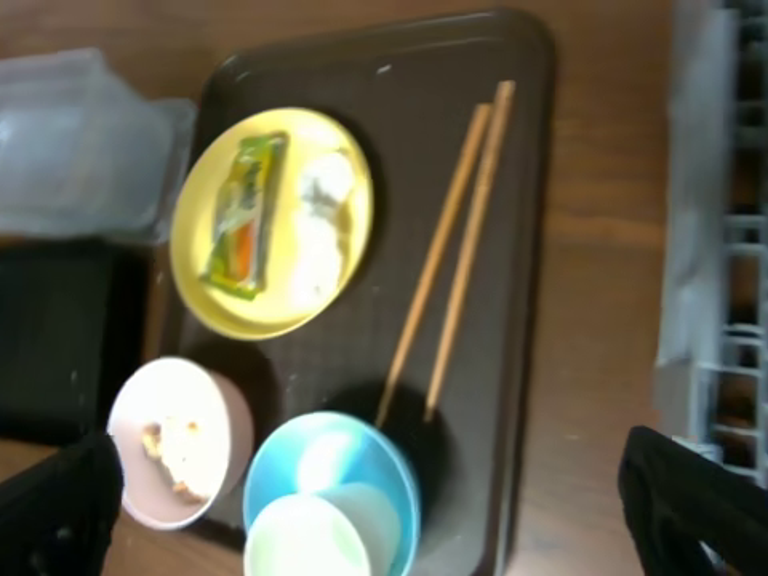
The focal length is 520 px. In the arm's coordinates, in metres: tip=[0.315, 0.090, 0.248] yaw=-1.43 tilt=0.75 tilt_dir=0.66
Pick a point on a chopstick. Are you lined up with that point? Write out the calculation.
Chopstick: pixel (504, 90)
Spot straight below the gripper: (533, 420)
Error right in the picture ≈ -0.004 m
Error up in the picture ≈ 0.219 m
Picture right, in the arm's axes = (cos(yaw), sin(yaw)) = (cos(-1.43), sin(-1.43)) = (0.140, -0.990)
Picture up, in the arm's axes = (-sin(yaw), cos(yaw)) = (0.990, 0.140)
Move = error right × picture right + error up × picture up = -0.004 × (0.140, -0.990) + 0.219 × (0.990, 0.140) = (0.216, 0.035) m
Goal = tip + move = (0.315, 0.090) + (0.216, 0.035) = (0.531, 0.125) m
Length of the move = √(0.216² + 0.035²) = 0.219 m
Lined up (within 0.02 m)? 0.219 ≥ 0.02, so no
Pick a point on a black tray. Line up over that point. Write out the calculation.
Black tray: pixel (399, 79)
Spot straight below the gripper: (533, 420)
Error right in the picture ≈ -0.082 m
Error up in the picture ≈ 0.250 m
Picture right, in the arm's axes = (cos(yaw), sin(yaw)) = (cos(-1.43), sin(-1.43)) = (0.140, -0.990)
Picture up, in the arm's axes = (-sin(yaw), cos(yaw)) = (0.990, 0.140)
Move = error right × picture right + error up × picture up = -0.082 × (0.140, -0.990) + 0.250 × (0.990, 0.140) = (0.236, 0.116) m
Goal = tip + move = (0.315, 0.090) + (0.236, 0.116) = (0.551, 0.206) m
Length of the move = √(0.236² + 0.116²) = 0.263 m
Already lined up (within 0.02 m)? 0.263 ≥ 0.02, so no
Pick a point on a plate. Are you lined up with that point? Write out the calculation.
Plate: pixel (260, 319)
Spot straight below the gripper: (533, 420)
Error right in the picture ≈ -0.201 m
Error up in the picture ≈ 0.072 m
Picture right, in the arm's axes = (cos(yaw), sin(yaw)) = (cos(-1.43), sin(-1.43)) = (0.140, -0.990)
Picture up, in the arm's axes = (-sin(yaw), cos(yaw)) = (0.990, 0.140)
Move = error right × picture right + error up × picture up = -0.201 × (0.140, -0.990) + 0.072 × (0.990, 0.140) = (0.043, 0.209) m
Goal = tip + move = (0.315, 0.090) + (0.043, 0.209) = (0.358, 0.299) m
Length of the move = √(0.043² + 0.209²) = 0.213 m
Lined up (within 0.02 m)? 0.213 ≥ 0.02, so no
